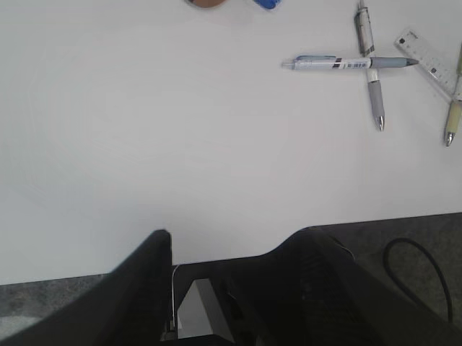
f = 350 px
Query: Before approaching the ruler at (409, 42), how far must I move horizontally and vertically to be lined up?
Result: 20cm right, 5cm up.
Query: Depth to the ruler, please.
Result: 41cm.
